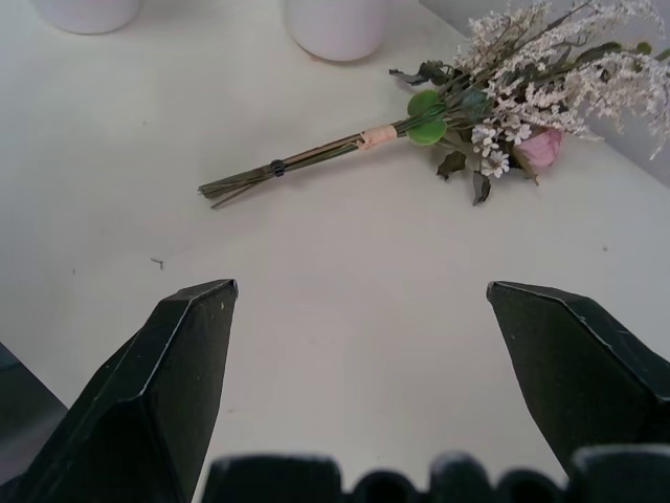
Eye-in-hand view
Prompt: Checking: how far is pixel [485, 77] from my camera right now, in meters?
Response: 0.283 m

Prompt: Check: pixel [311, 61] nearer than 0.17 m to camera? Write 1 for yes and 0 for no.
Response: 0

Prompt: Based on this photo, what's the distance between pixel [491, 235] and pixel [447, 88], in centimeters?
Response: 11.4 cm

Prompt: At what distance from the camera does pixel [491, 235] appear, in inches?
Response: 12.4 in

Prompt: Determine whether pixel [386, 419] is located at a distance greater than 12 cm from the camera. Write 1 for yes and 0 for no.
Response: 1

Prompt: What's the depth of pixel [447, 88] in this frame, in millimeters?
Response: 300 mm

